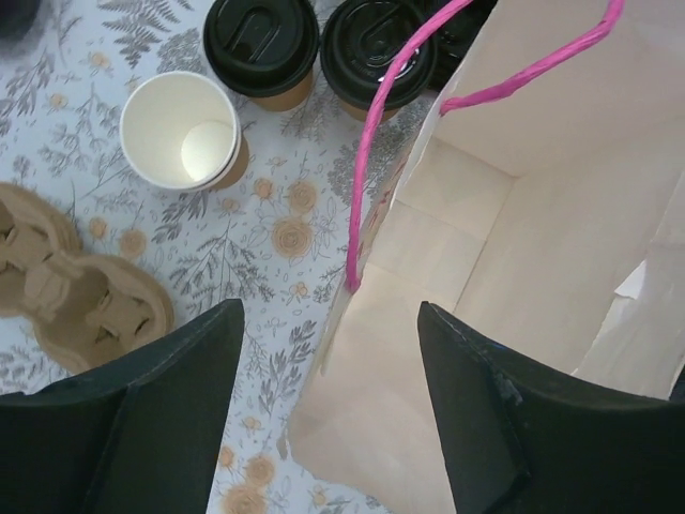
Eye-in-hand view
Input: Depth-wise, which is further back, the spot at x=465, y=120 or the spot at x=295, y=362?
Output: The spot at x=295, y=362, I'd say.
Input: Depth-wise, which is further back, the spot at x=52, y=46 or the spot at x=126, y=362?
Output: The spot at x=52, y=46, I'd say.
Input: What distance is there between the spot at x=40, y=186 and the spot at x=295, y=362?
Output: Best guess: 31.3cm.
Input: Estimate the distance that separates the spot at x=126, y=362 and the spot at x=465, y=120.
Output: 33.2cm or so.
